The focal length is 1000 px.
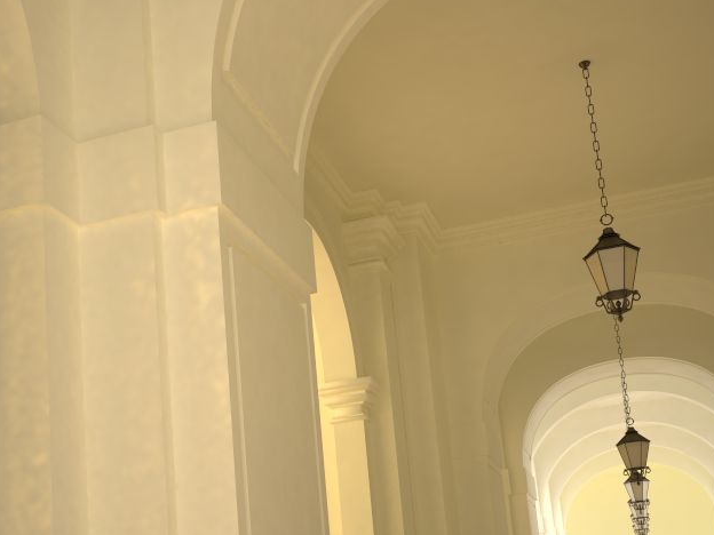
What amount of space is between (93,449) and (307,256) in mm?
2022

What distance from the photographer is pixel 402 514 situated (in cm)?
1089

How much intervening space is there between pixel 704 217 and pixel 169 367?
9.70 metres

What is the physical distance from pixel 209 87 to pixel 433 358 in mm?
7833

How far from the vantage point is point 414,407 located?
474 inches

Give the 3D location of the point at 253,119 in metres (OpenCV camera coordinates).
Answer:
(-0.57, -0.80, 5.71)

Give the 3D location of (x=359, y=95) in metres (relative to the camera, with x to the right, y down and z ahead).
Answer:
(0.02, -1.63, 10.14)

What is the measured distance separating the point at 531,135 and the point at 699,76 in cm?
175

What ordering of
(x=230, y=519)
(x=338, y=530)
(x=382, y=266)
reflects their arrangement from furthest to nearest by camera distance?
(x=382, y=266)
(x=338, y=530)
(x=230, y=519)

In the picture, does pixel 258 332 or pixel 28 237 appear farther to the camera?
pixel 258 332

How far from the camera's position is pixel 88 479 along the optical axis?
14.8ft

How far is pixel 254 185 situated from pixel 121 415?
1.47 metres

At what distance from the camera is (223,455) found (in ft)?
14.7

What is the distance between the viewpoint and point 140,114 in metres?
5.05

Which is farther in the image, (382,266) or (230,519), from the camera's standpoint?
(382,266)

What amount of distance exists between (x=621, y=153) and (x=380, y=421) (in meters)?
4.09

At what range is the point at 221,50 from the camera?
5248 mm

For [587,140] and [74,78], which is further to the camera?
[587,140]

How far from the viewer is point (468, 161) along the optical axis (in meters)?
11.7

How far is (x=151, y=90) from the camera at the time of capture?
16.9ft

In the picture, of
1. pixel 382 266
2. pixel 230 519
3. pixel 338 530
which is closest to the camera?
pixel 230 519

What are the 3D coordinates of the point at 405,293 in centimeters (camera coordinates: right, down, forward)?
(59, 33, 1254)

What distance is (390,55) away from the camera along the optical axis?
9547 millimetres
